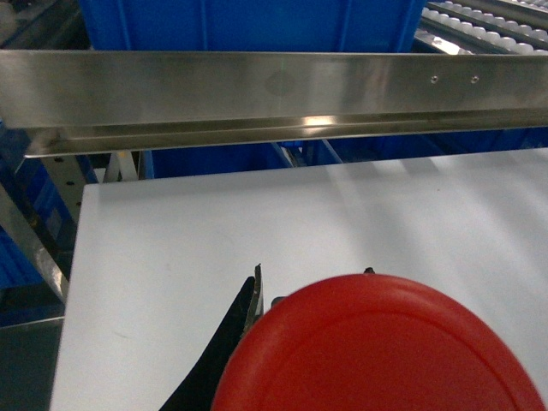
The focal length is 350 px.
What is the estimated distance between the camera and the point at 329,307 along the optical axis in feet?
0.256

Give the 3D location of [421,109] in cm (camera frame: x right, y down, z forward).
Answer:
(17.1, -12.9, 42.0)

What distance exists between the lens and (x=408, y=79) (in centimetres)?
38.3

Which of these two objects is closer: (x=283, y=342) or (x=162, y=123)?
(x=283, y=342)

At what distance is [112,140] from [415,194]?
395 millimetres

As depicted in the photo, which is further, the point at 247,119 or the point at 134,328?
the point at 247,119

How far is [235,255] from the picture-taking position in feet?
1.278

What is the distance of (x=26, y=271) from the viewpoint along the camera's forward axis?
0.805 m

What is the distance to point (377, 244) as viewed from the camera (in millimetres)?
425

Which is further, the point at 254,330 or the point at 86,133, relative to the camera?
the point at 86,133

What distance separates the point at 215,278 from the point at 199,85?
196 millimetres

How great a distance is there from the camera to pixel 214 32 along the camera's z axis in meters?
0.313

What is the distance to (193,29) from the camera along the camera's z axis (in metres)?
0.307

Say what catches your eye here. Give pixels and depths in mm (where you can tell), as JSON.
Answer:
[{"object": "red button", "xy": [385, 351]}, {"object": "steel rail", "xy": [258, 86], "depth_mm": 341}]

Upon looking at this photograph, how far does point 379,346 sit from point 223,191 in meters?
0.384

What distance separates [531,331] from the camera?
37.3 cm

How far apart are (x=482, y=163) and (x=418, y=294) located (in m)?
0.570

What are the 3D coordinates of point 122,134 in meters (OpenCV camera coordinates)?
(-0.169, -0.086, 0.369)
